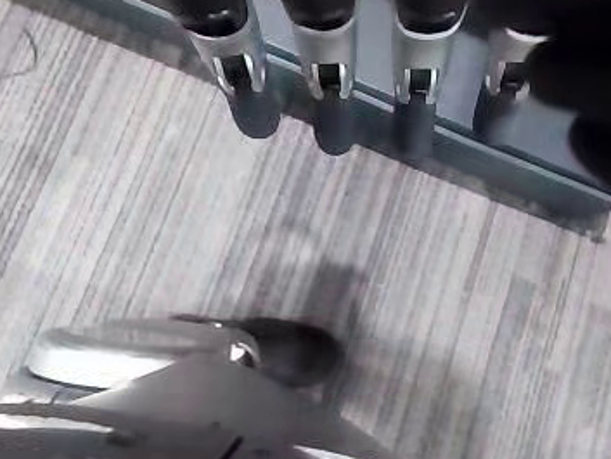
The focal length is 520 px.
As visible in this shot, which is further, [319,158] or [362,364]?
[319,158]

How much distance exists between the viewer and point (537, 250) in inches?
23.21

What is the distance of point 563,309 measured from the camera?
0.577 meters

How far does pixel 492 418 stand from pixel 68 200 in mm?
501

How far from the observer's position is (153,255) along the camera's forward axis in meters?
0.575

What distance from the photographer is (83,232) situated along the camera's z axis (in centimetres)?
57.7

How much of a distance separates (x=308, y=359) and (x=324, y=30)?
0.468m

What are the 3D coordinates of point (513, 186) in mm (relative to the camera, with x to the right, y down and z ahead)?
(244, -52, 595)

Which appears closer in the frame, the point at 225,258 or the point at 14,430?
the point at 14,430

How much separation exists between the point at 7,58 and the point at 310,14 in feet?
1.917

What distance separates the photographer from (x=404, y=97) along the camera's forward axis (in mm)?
158

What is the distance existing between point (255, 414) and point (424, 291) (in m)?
0.407

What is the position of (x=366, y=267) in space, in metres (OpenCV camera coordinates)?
(0.068, 0.042, 0.580)

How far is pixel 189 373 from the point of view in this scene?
0.844 ft

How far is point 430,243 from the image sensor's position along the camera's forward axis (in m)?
0.587

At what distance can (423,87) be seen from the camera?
0.499 feet

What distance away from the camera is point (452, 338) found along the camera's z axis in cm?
56.8

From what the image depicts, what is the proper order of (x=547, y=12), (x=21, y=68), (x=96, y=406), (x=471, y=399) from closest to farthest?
(x=547, y=12) < (x=96, y=406) < (x=471, y=399) < (x=21, y=68)

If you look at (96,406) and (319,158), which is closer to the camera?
(96,406)

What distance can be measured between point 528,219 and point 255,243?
317 millimetres

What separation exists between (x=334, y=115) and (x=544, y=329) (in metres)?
0.511

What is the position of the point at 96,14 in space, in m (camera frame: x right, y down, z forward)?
(-0.212, -0.221, 0.617)

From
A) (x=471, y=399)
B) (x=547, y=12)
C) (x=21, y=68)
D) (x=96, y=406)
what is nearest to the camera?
(x=547, y=12)
